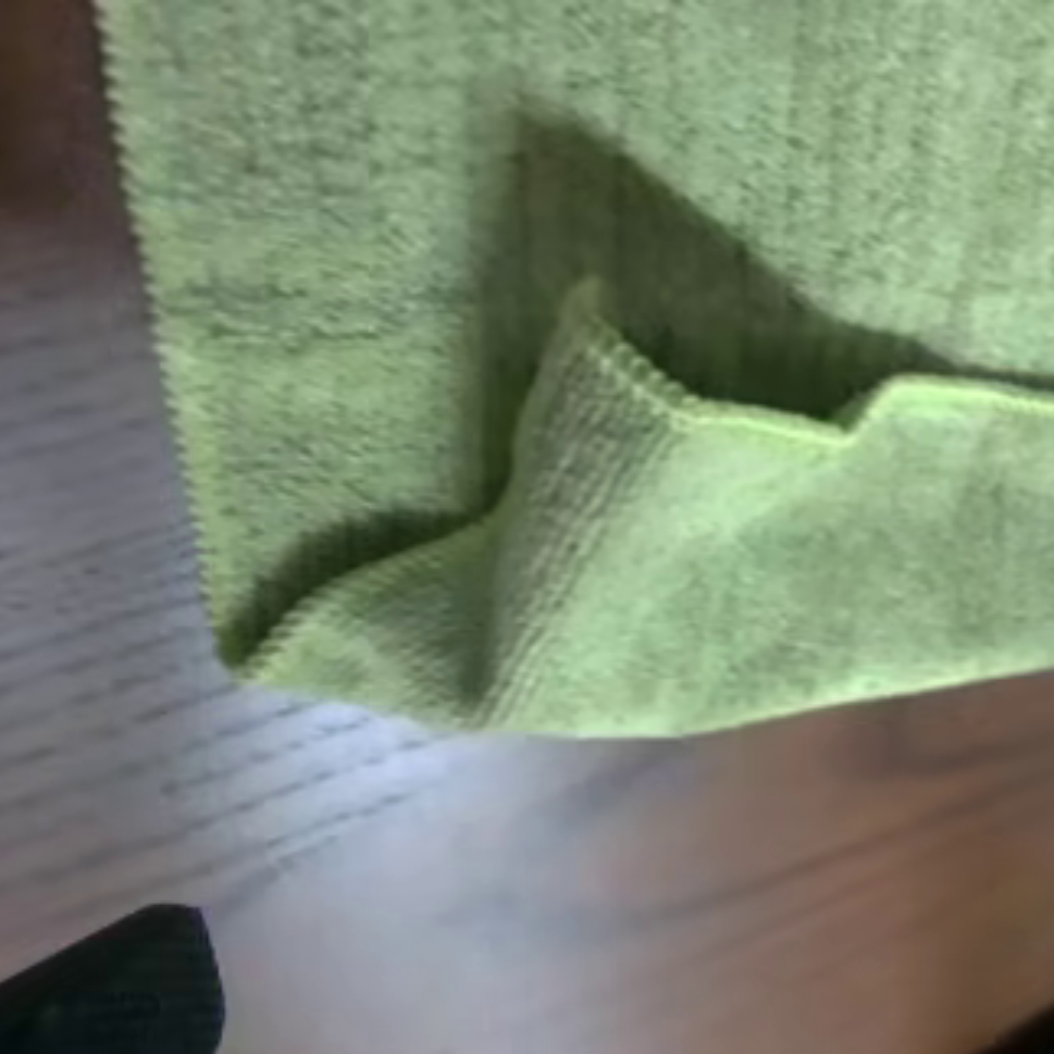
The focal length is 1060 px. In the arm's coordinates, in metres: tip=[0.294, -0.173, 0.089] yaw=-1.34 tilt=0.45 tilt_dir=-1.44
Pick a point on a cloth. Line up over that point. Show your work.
Cloth: pixel (794, 354)
Spot straight below the gripper: (420, 525)
Gap right in the picture ~ 0.070 m
Gap up in the picture ~ 0.022 m
Picture right, in the arm's axes = (cos(yaw), sin(yaw)) = (cos(-1.34), sin(-1.34)) = (0.229, -0.973)
Picture up, in the arm's axes = (-sin(yaw), cos(yaw)) = (0.973, 0.229)
Move = gap right * picture right + gap up * picture up = 0.070 * (0.229, -0.973) + 0.022 * (0.973, 0.229) = (0.037, -0.063) m
New position = tip + move = (0.294, -0.173) + (0.037, -0.063) = (0.331, -0.236) m
Length of the move = sqrt(0.037**2 + (-0.063)**2) = 0.073 m
Lined up before moving (within 0.02 m)? 0.073 >= 0.02, so no
